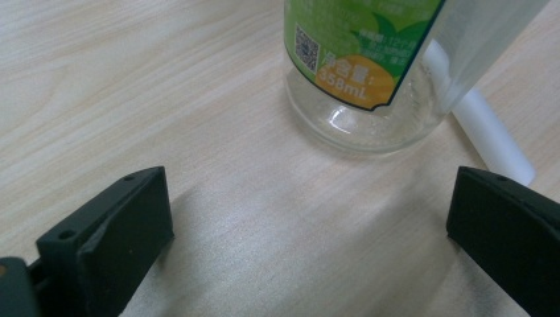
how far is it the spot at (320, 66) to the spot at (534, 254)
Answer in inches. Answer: 2.7 inches
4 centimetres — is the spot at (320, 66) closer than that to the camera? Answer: No
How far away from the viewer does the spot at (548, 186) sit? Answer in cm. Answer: 10.6 centimetres
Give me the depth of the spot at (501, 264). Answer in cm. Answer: 7.0 centimetres
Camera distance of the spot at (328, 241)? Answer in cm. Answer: 9.8 centimetres
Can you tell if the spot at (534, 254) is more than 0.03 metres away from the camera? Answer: Yes
